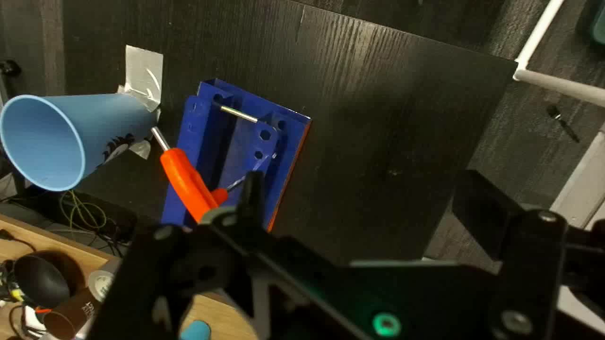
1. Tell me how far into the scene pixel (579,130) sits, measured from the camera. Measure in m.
It's 1.245 meters away.
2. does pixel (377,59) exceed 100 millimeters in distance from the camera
yes
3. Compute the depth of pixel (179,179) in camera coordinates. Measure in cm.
I'd say 25.3 centimeters.
